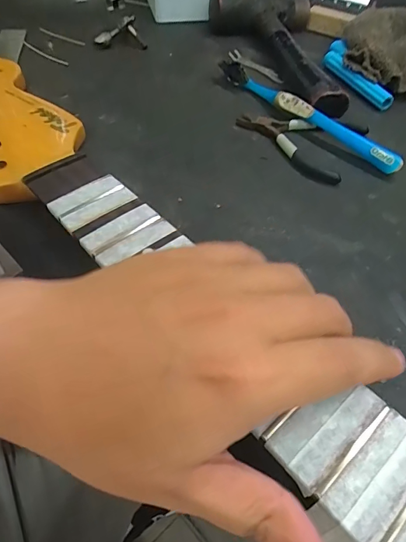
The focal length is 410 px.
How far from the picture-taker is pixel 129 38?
41.4 centimetres

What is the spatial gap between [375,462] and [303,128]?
262 mm

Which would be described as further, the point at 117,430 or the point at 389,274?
the point at 389,274

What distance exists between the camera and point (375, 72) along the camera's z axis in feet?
1.188

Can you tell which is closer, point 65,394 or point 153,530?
point 65,394

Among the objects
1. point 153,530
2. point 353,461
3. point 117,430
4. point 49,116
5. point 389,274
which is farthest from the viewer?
point 153,530

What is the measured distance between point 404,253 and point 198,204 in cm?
13.6

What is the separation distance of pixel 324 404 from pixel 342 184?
0.598 feet

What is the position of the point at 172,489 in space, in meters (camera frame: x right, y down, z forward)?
(-0.010, 0.073, 0.138)

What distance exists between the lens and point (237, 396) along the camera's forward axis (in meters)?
0.132

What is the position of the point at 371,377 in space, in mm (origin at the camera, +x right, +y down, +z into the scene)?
(66, 41, 160)

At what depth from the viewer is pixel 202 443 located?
13.2 cm

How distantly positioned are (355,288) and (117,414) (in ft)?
0.534

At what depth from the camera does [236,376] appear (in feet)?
0.434

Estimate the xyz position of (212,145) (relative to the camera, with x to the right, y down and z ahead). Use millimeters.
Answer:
(7, -100, 323)

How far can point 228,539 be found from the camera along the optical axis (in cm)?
76.8

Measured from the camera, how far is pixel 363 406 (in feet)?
0.546

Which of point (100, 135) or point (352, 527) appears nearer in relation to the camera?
point (352, 527)

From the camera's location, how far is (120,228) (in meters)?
0.222

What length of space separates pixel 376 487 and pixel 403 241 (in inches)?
6.53

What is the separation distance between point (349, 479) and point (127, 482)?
7.9cm

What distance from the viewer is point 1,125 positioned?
11.74 inches

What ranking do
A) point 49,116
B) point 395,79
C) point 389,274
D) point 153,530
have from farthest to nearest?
point 153,530 → point 395,79 → point 49,116 → point 389,274
